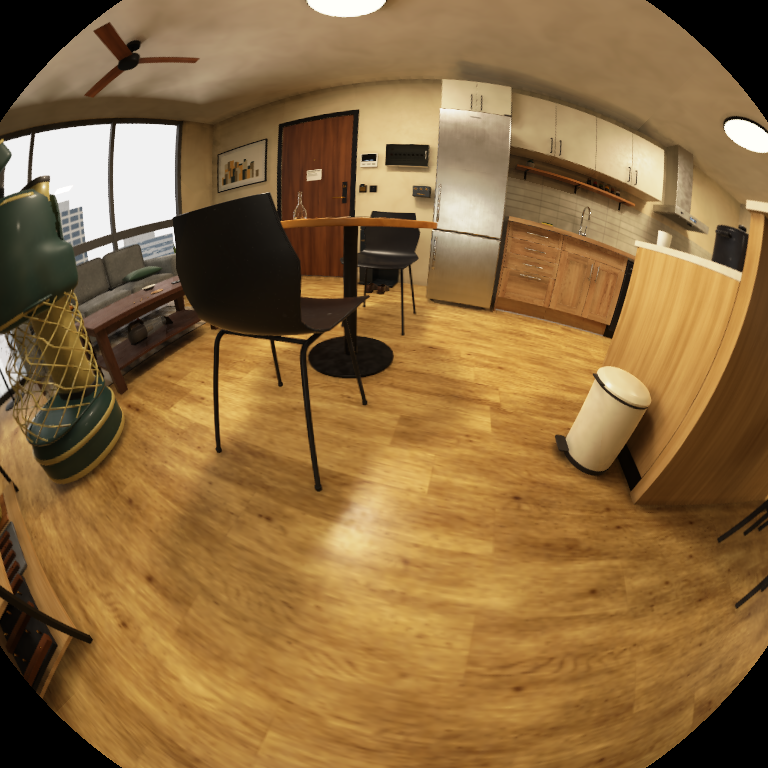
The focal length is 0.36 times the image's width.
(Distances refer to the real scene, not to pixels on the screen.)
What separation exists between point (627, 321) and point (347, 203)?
297.0cm

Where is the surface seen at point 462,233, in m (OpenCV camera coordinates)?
(0.683, -1.309, 2.132)

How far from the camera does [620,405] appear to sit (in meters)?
0.70

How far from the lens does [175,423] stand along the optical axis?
100.1 centimetres

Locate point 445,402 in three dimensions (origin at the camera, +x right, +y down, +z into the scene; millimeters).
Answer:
(276, 83, 1235)

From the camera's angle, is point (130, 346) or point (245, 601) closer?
point (245, 601)

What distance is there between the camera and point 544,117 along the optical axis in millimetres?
1444

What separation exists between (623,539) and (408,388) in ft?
3.69

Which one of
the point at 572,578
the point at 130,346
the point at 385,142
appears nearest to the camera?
the point at 572,578

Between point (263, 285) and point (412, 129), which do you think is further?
point (412, 129)

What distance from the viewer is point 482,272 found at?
2209mm

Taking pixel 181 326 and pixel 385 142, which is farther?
pixel 385 142

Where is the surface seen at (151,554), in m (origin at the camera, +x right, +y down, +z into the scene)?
(-0.695, 0.510, 0.519)

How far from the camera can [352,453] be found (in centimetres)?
96.2

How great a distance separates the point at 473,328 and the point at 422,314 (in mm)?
434

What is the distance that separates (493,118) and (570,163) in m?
0.94

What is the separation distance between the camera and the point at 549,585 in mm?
538

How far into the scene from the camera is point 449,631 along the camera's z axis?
1.539ft

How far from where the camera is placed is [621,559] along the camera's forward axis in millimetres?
545

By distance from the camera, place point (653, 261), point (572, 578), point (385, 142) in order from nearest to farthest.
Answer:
point (572, 578) < point (653, 261) < point (385, 142)

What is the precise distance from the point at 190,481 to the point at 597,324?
10.875ft

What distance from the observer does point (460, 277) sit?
2.29 metres

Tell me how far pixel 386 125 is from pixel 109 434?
3519mm
